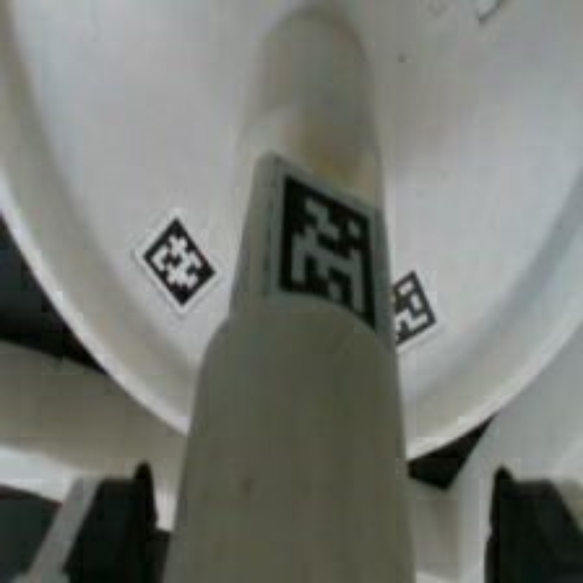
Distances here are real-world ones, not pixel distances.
distance between point x=324, y=391 and point x=74, y=240: 11.8 cm.
farther object (point x=74, y=240 | point x=324, y=391): Point x=74, y=240.
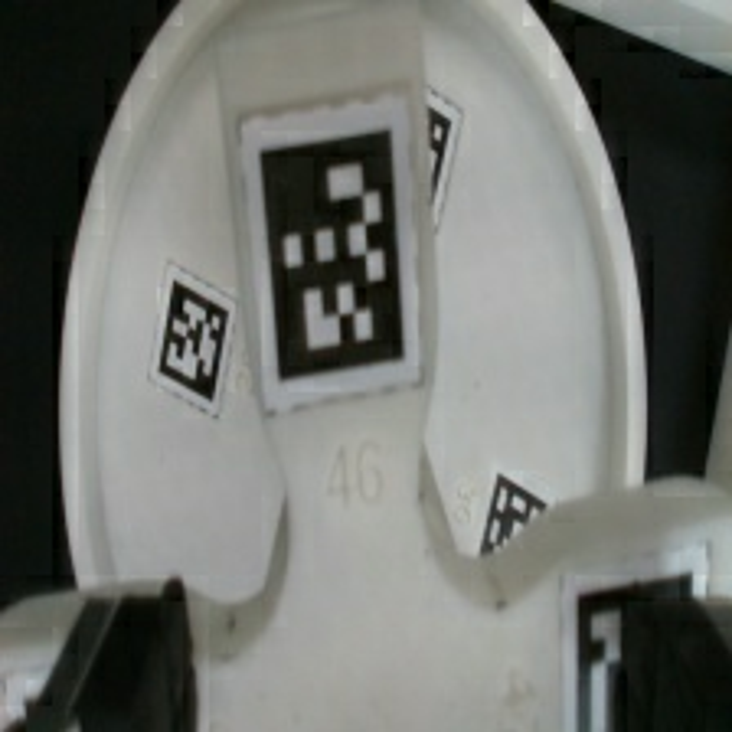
distance between point x=14, y=544 and point x=53, y=181: 7.8 cm.
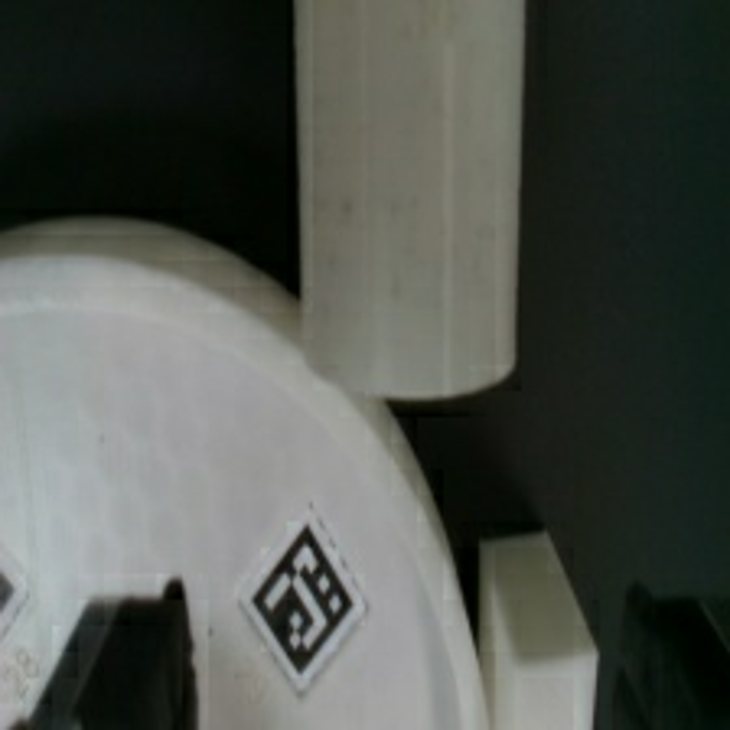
distance between point x=493, y=219 and point x=451, y=330: 1.3 cm.
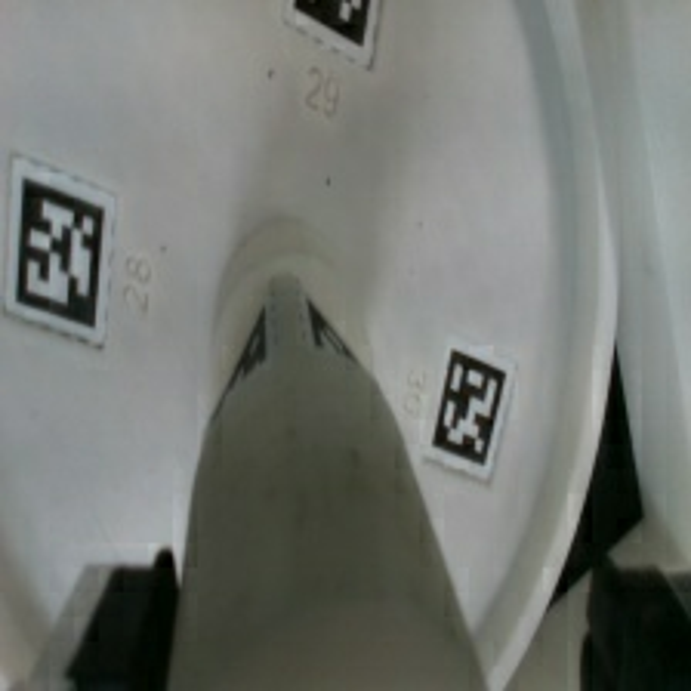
distance between point x=569, y=575 and point x=566, y=519: 2.7 cm.
